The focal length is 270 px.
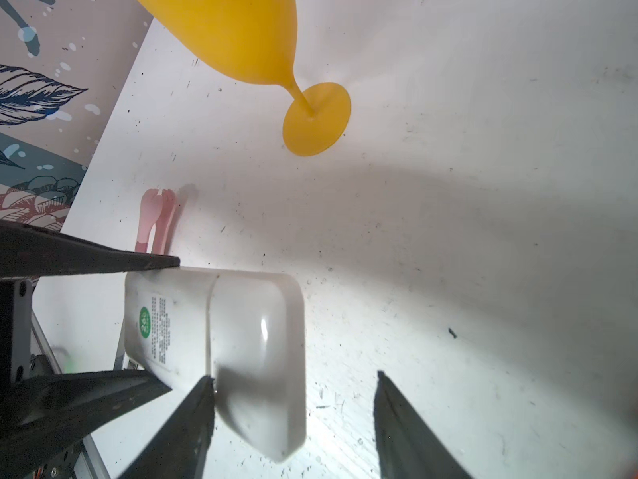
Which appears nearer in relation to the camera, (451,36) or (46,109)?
(451,36)

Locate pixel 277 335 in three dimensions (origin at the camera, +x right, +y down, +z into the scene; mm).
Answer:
(-13, 28, 82)

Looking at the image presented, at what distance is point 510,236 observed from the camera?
0.178m

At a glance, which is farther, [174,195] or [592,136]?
[174,195]

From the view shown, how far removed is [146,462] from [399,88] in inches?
10.46

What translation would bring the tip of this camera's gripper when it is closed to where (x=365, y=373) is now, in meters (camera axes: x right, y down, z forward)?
(0.041, 0.039, 0.099)

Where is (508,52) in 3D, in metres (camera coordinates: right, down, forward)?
(0.135, -0.126, 0.203)

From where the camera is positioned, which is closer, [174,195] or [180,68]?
[174,195]

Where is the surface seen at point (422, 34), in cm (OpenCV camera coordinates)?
(8.8, -16.5, 23.7)

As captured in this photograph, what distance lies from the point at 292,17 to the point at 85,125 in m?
0.605

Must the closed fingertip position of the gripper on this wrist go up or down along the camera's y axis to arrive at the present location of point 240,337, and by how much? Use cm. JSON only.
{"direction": "up", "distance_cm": 1.9}

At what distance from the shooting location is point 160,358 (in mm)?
120

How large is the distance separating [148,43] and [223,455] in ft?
2.146

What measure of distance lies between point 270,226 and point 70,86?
0.572m

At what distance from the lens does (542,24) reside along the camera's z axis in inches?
7.79

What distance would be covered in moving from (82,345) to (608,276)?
55.4 centimetres

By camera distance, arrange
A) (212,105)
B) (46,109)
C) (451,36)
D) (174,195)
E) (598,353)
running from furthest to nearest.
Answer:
(46,109) → (212,105) → (174,195) → (451,36) → (598,353)

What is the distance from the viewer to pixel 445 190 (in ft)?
0.656

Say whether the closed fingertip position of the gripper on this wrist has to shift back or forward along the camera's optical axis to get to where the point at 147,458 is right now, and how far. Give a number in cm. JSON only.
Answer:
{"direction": "back", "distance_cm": 3.7}

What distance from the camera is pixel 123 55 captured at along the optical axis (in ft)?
1.777

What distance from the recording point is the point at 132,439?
27.8cm

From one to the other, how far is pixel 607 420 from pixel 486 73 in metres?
0.206

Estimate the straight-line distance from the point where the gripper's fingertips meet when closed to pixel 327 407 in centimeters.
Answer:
12.4

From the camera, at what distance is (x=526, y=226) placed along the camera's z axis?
6.91 inches

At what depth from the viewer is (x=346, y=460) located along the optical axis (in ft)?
0.613

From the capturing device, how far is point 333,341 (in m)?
0.207

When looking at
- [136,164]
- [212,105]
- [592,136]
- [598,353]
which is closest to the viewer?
[598,353]
